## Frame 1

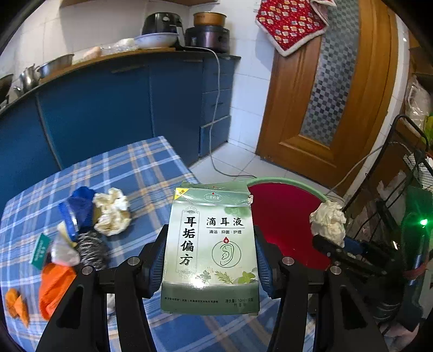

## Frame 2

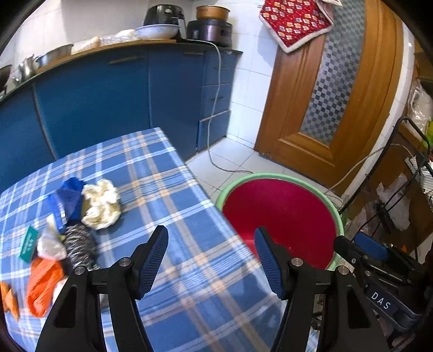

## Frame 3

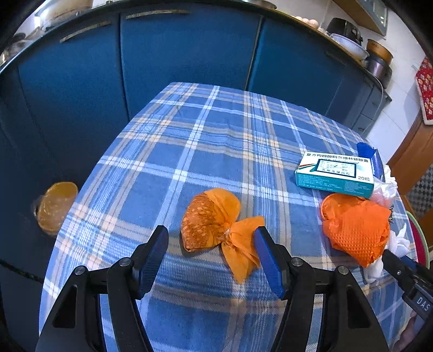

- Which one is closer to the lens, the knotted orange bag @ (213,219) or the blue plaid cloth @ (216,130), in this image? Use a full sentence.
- Between the knotted orange bag @ (213,219) and the blue plaid cloth @ (216,130), the one that comes first in depth is the knotted orange bag.
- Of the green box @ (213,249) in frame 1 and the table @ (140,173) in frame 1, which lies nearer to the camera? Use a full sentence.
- Out of the green box @ (213,249) in frame 1 and the table @ (140,173) in frame 1, closest to the camera is the green box.
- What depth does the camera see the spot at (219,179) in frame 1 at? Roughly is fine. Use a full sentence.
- The depth at the spot at (219,179) in frame 1 is 115 cm.
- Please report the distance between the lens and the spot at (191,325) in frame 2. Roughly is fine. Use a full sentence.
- The spot at (191,325) in frame 2 lies at roughly 12 cm from the camera.
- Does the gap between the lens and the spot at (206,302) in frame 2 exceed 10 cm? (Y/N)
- Y.
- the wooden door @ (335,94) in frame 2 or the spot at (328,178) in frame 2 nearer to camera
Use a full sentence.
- Weighing the wooden door @ (335,94) in frame 2 against the spot at (328,178) in frame 2 for camera distance, the nearer is the wooden door @ (335,94) in frame 2.
